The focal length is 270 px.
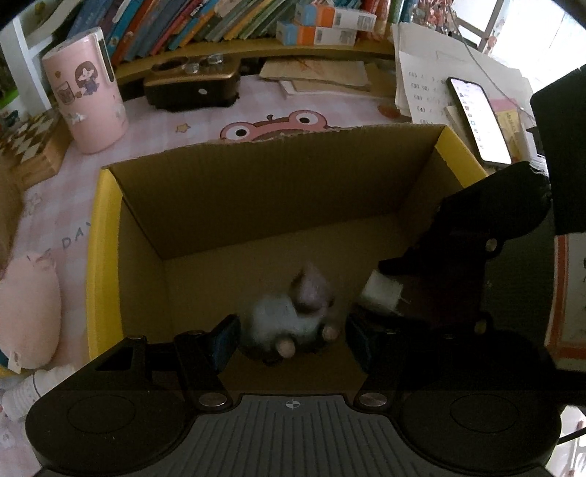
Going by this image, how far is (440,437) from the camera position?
42mm

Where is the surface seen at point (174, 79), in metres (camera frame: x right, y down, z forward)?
(-0.160, -0.231, 0.285)

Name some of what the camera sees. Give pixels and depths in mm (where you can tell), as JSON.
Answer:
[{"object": "blurred truck", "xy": [288, 319]}, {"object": "box", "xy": [110, 256], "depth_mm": 113}]

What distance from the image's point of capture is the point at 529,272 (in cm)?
8.7

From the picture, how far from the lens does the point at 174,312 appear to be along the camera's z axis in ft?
0.675

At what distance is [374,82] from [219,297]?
436 mm

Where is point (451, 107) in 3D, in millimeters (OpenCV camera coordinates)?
(234, -218, 320)

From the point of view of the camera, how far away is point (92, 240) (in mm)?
103

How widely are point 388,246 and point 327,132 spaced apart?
0.463 feet

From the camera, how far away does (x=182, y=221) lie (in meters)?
0.185

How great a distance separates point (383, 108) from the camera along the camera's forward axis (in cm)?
37.0

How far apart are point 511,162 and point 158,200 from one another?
1.469 feet

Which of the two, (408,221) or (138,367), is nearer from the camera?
(138,367)

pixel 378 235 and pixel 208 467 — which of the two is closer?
pixel 208 467

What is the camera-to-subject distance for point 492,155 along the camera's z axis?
29.9cm

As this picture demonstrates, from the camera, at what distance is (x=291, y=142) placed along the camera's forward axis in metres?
0.151

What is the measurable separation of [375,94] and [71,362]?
536mm

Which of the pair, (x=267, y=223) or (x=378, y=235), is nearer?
(x=267, y=223)
